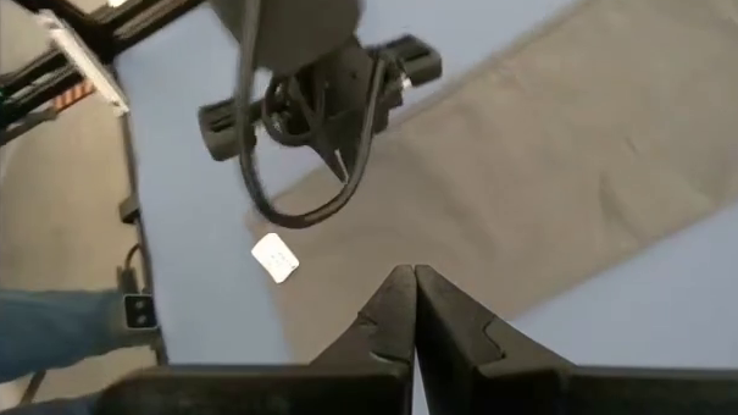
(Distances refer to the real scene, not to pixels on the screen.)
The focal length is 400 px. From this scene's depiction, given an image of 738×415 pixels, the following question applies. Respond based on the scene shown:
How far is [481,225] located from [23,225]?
2307mm

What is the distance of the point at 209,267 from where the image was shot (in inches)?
18.89

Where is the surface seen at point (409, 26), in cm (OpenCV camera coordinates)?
(4.8, -21.5, 46.9)

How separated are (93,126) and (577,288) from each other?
86.51 inches

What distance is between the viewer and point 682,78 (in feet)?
1.175

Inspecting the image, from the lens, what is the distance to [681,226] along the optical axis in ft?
1.090

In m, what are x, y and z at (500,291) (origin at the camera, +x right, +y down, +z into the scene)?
(0.124, 0.078, 0.367)

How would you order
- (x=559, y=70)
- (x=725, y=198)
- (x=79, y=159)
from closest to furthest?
(x=725, y=198)
(x=559, y=70)
(x=79, y=159)

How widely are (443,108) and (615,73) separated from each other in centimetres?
16.9

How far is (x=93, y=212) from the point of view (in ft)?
5.772

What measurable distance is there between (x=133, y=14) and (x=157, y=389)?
74.7cm

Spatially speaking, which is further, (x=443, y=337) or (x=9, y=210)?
(x=9, y=210)

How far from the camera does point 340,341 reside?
64 millimetres

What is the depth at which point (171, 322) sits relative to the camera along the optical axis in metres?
0.479

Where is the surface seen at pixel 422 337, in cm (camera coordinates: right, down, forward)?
(1.2, 2.9, 8.8)

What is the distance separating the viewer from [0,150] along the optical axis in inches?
82.40

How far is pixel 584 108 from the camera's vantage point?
381 mm

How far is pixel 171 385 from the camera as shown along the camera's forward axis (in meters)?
0.035

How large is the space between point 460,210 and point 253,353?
0.893ft

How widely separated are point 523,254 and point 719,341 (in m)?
0.161

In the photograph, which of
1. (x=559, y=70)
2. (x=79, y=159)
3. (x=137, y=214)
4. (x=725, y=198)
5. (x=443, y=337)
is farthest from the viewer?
(x=79, y=159)

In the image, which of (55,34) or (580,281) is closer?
(580,281)

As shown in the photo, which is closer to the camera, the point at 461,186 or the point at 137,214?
the point at 461,186
